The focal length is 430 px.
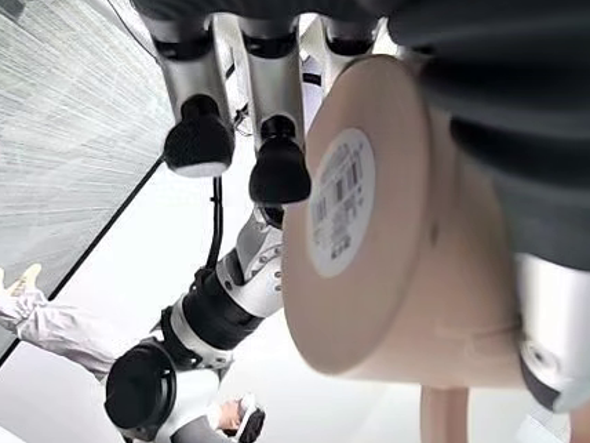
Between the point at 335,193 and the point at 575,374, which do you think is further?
the point at 335,193

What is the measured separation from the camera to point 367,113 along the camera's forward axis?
4.10 inches

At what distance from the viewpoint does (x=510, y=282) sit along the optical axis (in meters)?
0.09

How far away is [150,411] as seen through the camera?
0.35 m

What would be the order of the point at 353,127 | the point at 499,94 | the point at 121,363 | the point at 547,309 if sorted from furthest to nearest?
1. the point at 121,363
2. the point at 353,127
3. the point at 547,309
4. the point at 499,94

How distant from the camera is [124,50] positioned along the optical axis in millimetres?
1808

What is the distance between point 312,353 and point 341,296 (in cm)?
2.2

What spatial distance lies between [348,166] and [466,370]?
0.188 feet

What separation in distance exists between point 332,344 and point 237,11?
0.262 ft

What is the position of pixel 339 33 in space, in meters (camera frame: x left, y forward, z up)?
(-0.013, 0.128, 0.057)

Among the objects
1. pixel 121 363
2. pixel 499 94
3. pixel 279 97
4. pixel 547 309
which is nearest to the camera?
pixel 499 94

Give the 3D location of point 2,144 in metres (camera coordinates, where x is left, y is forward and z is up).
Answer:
(0.971, 1.539, 0.261)

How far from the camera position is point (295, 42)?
12.6cm

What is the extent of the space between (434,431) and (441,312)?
0.170 ft

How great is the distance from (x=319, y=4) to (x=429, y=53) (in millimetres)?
30

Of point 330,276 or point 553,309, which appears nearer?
point 553,309

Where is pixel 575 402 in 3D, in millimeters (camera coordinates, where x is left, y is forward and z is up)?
(-63, 92, -41)

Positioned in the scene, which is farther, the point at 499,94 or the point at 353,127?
the point at 353,127

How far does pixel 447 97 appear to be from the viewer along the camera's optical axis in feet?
0.22

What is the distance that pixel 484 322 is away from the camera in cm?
8.9

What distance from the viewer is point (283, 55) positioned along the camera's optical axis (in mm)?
126

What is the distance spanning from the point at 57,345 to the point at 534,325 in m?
1.66

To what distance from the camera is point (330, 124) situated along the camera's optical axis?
0.13m
